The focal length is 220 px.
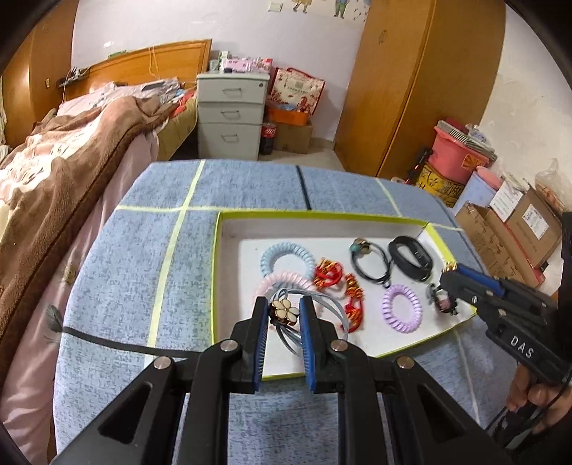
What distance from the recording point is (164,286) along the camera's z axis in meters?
0.17

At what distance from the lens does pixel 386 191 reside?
1.161ft

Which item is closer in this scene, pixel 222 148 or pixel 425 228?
pixel 425 228

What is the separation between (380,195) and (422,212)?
9.3 centimetres

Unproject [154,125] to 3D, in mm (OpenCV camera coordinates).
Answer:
(-522, -493, 689)

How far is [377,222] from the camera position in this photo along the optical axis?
0.25 meters

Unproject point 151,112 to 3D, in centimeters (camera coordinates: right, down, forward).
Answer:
(-64.6, -66.2, 79.3)

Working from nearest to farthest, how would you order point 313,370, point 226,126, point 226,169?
1. point 313,370
2. point 226,169
3. point 226,126

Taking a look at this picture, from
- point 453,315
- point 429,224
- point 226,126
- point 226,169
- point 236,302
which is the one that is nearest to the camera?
point 236,302

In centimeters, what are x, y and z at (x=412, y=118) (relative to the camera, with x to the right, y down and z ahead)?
(61.3, -60.4, 78.1)

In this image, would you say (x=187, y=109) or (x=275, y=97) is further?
(x=275, y=97)

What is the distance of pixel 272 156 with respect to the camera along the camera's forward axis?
1448mm

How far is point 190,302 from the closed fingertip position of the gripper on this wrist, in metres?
0.09

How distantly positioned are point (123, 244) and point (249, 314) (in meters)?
0.16

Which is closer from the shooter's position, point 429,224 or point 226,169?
point 429,224

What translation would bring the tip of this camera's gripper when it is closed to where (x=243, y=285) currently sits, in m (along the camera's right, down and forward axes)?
(-0.035, 0.000, 0.061)

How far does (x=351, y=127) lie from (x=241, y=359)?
5.189ft

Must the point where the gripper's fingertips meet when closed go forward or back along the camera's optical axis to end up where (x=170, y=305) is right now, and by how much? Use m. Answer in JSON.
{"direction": "forward", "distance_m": 0.034}

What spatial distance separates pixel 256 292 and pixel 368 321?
4.16 inches

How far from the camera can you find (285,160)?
1.44 meters

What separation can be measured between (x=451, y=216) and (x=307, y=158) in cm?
130.5

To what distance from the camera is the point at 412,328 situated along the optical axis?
181mm

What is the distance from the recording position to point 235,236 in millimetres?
225

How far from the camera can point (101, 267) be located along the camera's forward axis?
16.8cm

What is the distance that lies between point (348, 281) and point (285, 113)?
144.0 cm

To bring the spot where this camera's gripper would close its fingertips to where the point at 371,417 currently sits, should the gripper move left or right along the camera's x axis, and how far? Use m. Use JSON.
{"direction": "right", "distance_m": 0.024}

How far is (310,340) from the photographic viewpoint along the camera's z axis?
0.08 m
